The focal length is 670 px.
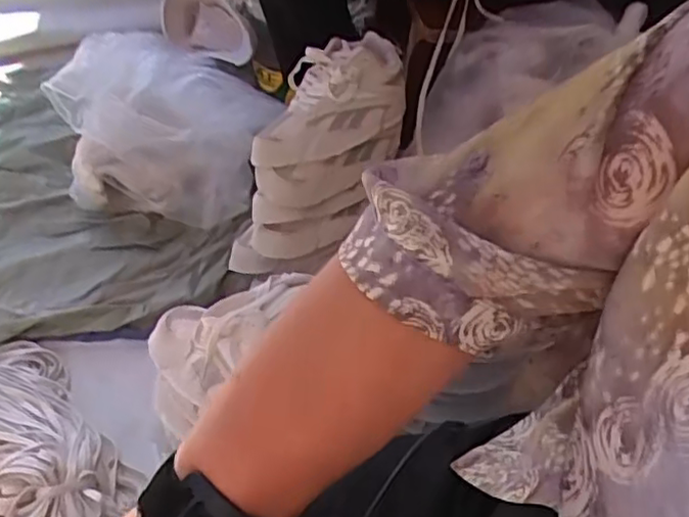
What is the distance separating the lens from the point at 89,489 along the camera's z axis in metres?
0.73

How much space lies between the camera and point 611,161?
22.3cm

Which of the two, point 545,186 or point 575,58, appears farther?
point 575,58

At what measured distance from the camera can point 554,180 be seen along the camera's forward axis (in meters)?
0.23

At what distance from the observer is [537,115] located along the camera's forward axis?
25.4 centimetres

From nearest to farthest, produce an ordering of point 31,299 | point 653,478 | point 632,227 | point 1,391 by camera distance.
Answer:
point 653,478 → point 632,227 → point 1,391 → point 31,299

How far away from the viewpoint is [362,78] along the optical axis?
2.831 feet

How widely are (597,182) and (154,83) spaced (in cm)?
109.9

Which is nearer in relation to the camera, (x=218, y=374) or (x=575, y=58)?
(x=218, y=374)

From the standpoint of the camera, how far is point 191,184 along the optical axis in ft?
3.65

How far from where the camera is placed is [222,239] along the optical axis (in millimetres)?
1095

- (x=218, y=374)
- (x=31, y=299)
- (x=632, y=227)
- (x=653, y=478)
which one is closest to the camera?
(x=653, y=478)

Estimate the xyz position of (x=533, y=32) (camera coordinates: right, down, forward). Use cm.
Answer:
(28.7, -34.4, 102.4)

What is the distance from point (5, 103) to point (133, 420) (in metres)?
0.87

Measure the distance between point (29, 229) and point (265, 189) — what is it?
1.574 feet

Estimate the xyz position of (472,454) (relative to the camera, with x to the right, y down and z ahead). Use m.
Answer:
(0.072, 0.110, 0.378)

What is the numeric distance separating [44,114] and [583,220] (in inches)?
53.01

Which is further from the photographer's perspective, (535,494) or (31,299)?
(31,299)

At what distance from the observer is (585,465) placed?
0.23 metres

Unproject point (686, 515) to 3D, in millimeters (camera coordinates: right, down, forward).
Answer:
(96, 72, 188)

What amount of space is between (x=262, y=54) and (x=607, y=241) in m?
1.16

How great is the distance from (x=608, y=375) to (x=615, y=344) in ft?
0.04

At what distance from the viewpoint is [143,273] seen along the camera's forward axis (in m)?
1.03
